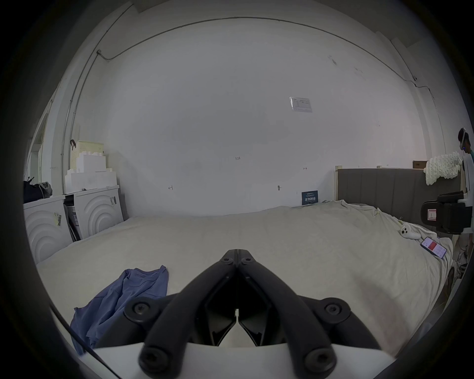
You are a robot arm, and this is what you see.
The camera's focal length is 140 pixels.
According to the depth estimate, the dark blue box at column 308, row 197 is 121.0 centimetres from the camera.
